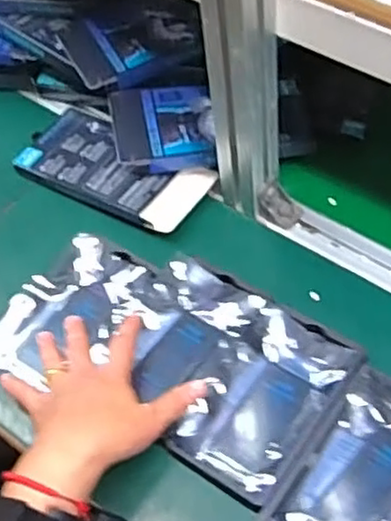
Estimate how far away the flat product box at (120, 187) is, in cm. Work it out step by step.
Edge pixels: (36, 134), (192, 211)
Actual size ≈ 17.3 cm
Size in pixels = √((192 − 36)² + (211 − 134)²) = 174 px
Focal length ≈ 680 px
Distance from the camera = focal length × actual size / size in pixels = 680 × 17.3 / 174 = 67.6 cm
